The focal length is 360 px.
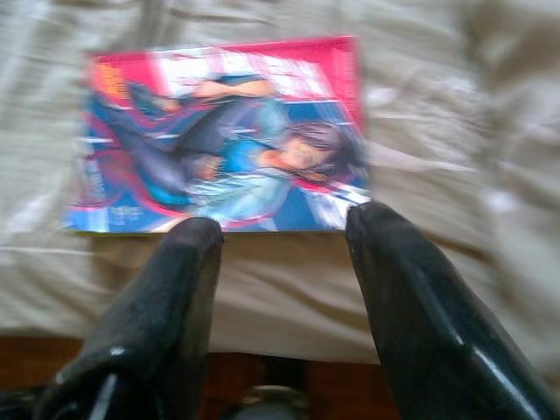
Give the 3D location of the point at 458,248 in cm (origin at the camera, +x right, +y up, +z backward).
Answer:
(12.3, -2.8, -23.3)

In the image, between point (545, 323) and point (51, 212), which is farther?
point (51, 212)

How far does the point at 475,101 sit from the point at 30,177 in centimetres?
34.2

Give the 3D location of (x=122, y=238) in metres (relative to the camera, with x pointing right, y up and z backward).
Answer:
(-0.117, -0.025, -0.268)

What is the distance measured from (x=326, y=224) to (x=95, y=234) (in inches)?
6.64

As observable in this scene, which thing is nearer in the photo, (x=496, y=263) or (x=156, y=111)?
(x=496, y=263)

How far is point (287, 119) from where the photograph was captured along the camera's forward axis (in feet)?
0.827

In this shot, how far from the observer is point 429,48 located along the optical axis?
0.257 m

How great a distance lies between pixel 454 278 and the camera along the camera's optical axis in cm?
6.2

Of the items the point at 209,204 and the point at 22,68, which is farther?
the point at 22,68

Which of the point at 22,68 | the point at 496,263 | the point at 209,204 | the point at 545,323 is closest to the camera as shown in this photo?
the point at 545,323

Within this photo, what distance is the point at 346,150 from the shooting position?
245mm

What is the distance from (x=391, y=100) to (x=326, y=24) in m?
0.079

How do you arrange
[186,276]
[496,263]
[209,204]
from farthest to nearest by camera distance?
1. [209,204]
2. [496,263]
3. [186,276]

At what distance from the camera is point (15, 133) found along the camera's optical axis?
0.286 metres

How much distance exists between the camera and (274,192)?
0.245 metres

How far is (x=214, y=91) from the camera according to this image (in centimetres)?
26.2

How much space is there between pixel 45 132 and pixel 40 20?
0.318ft

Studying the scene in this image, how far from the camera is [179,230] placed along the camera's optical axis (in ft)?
0.268

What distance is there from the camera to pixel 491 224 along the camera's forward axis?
21.2 cm

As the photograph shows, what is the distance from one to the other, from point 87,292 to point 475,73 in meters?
0.329

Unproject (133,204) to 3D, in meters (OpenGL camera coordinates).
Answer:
(-0.103, 0.001, -0.255)

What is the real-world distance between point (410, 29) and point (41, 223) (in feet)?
1.058
